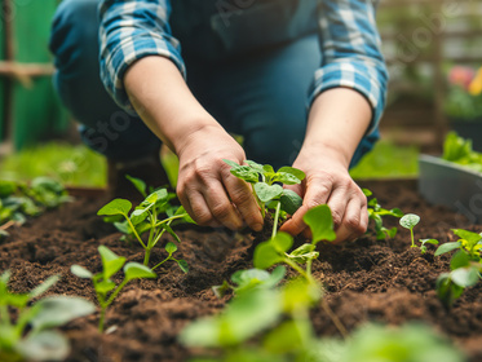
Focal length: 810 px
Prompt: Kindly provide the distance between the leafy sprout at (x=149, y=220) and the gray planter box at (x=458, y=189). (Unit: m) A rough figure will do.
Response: 0.6 meters

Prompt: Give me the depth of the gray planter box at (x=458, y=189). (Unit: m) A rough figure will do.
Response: 1.4 meters

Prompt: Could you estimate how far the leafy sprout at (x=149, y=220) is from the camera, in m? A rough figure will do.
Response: 1.0 meters

